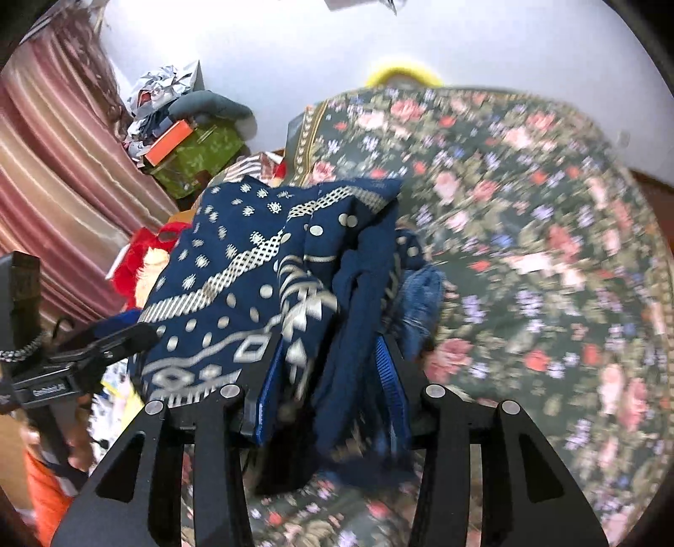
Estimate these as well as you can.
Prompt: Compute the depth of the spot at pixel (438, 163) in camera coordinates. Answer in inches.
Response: Looks like 13 inches.

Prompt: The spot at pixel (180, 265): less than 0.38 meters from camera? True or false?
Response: True

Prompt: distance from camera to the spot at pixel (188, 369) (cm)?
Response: It's about 14 centimeters away.

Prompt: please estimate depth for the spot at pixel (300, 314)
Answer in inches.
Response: 4 inches, roughly.

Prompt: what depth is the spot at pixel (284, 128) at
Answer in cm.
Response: It's roughly 126 centimeters from the lens.

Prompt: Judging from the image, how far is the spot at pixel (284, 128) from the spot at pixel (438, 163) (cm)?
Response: Straight line: 123 centimeters.

